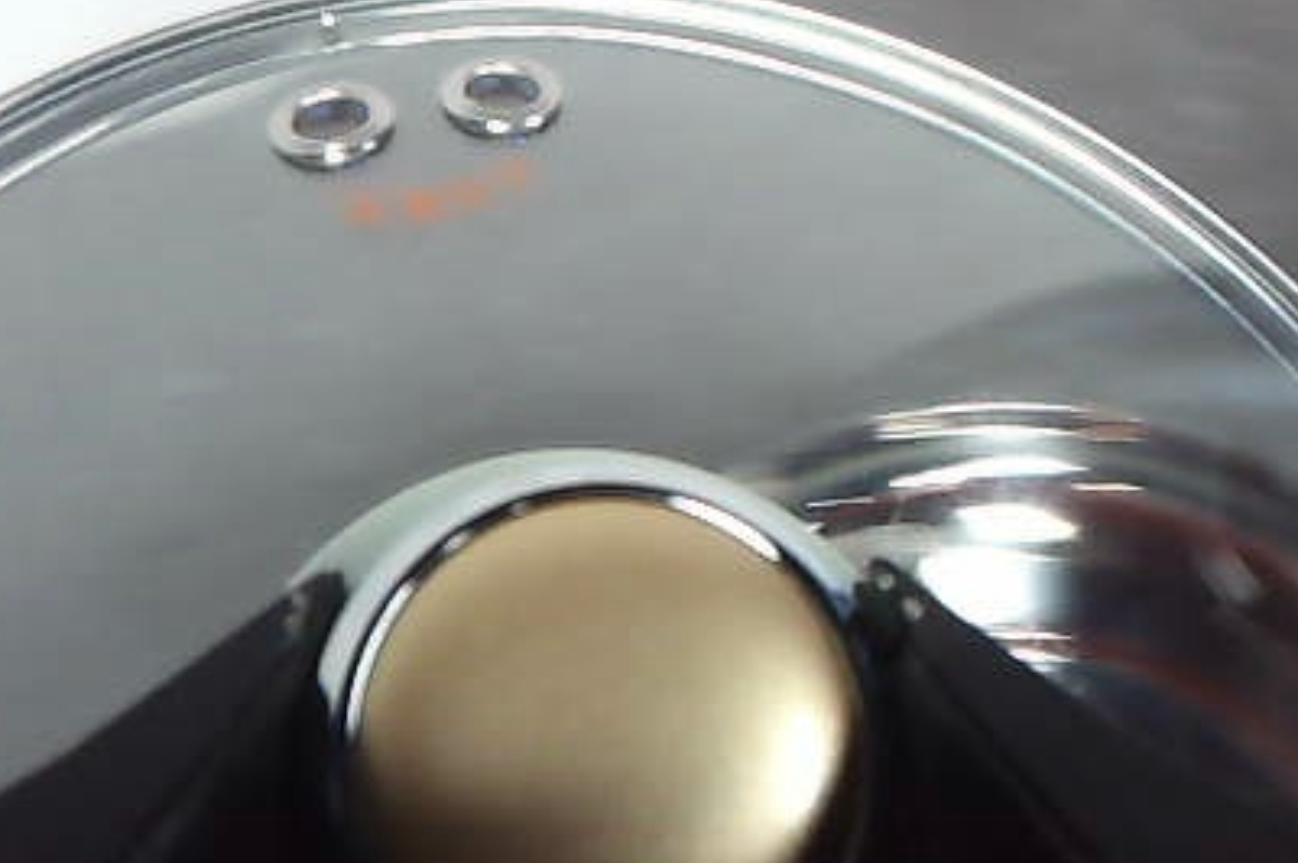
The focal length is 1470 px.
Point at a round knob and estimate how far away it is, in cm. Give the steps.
Location: (611, 754)
Edge pixels: (348, 757), (861, 757)
Apparent span = 861 - 348 = 513 px
Physical span ≈ 3.7 cm
Depth = focal length * physical span / apparent span = 1470 * 3.7 / 513 = 10.6 cm
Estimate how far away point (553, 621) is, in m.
0.11
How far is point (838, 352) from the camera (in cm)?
22.1
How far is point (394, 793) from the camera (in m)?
0.10
